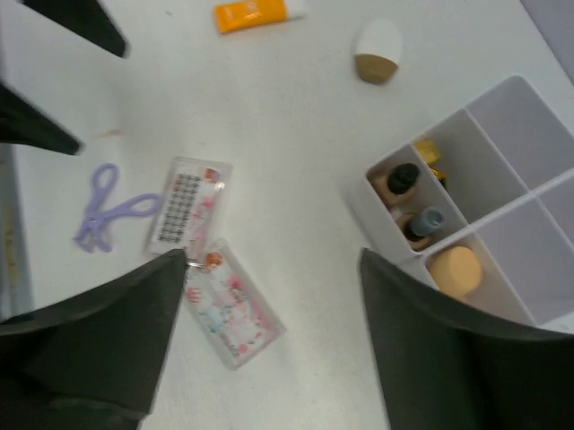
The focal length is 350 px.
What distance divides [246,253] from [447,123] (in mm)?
234

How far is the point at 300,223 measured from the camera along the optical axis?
388 millimetres

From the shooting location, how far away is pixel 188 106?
0.421m

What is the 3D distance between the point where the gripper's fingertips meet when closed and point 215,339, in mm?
220

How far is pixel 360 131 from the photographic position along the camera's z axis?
16.85 inches

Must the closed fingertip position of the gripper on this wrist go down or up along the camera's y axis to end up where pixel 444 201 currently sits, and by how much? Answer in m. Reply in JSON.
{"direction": "up", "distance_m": 0.034}

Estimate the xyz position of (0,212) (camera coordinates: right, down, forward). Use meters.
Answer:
(-0.308, -0.008, 0.373)

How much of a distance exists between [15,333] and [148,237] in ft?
1.060

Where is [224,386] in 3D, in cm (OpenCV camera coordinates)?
(-6.0, 15.9, 33.5)

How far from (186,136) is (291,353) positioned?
0.876 feet

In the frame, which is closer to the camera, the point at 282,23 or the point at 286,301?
the point at 286,301

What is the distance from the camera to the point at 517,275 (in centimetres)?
33.5

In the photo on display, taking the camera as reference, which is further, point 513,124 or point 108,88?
point 108,88

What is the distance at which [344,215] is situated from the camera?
395 millimetres

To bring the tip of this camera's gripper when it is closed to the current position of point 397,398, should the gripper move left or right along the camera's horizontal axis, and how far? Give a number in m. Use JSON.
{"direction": "right", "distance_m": 0.038}

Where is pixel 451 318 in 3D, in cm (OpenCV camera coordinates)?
(3.7, 2.2, 7.8)

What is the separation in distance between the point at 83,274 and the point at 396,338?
35.0 centimetres

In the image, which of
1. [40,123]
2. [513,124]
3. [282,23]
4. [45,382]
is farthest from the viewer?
[282,23]

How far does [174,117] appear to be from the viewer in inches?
16.34

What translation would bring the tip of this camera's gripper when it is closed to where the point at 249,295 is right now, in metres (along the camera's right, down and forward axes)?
(-0.031, 0.058, 0.199)

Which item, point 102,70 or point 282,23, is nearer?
point 102,70

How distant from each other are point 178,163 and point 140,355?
1.047 ft

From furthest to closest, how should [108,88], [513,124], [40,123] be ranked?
[108,88] > [513,124] > [40,123]

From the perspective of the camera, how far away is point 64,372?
6.9cm

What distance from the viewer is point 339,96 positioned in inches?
17.32

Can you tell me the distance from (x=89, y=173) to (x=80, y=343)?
0.367 metres

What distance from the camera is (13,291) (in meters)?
0.347
